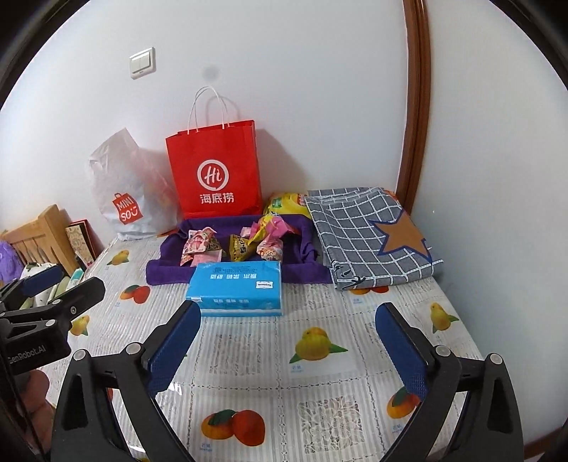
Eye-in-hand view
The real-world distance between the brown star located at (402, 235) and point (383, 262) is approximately 10.7 centimeters.
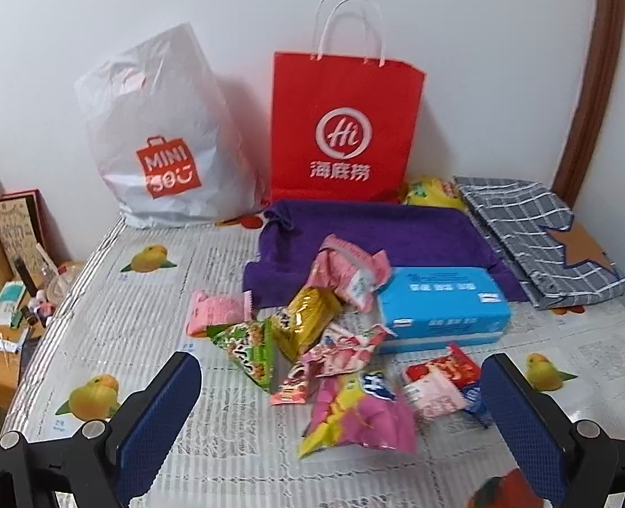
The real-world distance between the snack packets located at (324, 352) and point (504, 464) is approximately 21.3 centimeters.
